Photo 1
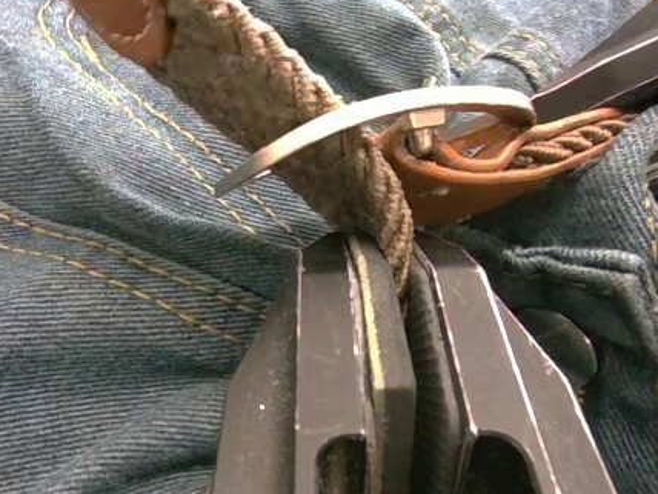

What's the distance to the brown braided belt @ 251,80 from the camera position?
2.7 inches.
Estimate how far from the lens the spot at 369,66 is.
5.9 inches.
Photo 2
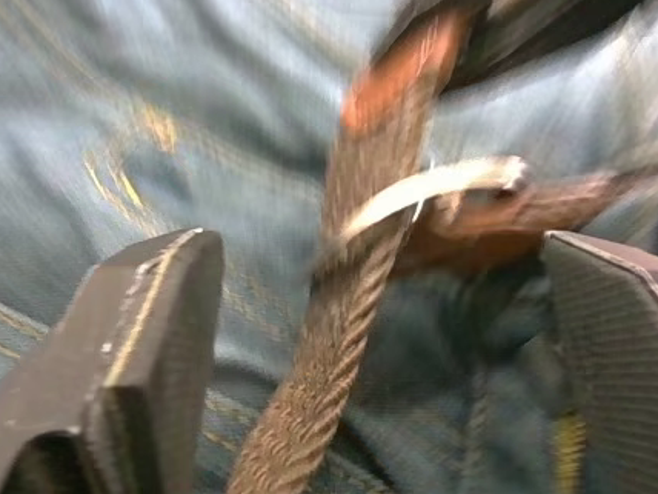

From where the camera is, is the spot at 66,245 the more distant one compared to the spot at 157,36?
No.
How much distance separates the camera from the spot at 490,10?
5.0 inches.
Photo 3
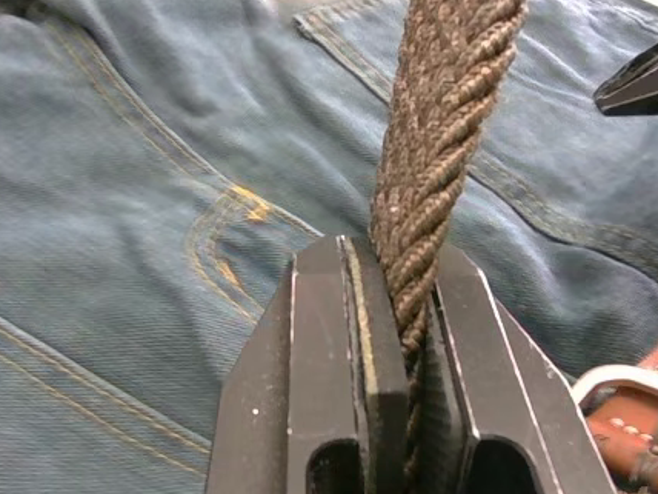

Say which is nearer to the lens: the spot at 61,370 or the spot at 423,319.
The spot at 423,319.
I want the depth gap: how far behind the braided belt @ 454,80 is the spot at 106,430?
3.4 inches.
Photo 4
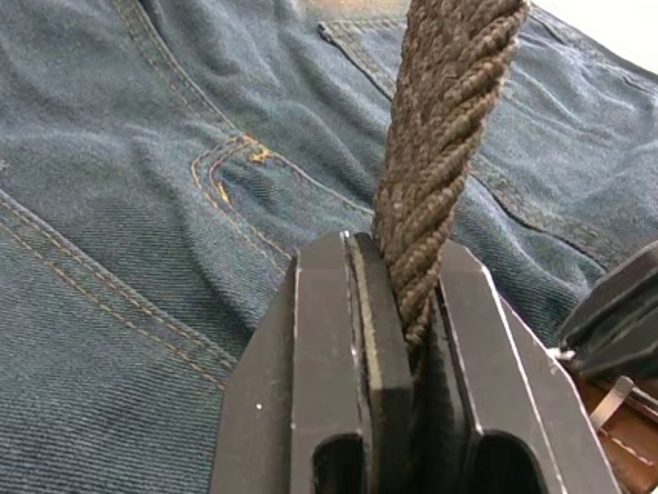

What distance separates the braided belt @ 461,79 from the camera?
2.7 inches.
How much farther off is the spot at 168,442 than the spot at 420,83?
2.4 inches.
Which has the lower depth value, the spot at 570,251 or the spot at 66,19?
The spot at 570,251.
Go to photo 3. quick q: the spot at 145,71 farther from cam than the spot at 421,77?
Yes.
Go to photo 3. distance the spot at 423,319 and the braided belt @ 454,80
1.1 inches.
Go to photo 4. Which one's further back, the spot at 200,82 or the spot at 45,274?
The spot at 200,82.
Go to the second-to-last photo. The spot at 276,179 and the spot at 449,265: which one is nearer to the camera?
The spot at 449,265.
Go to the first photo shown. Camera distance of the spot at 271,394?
2.4 inches.
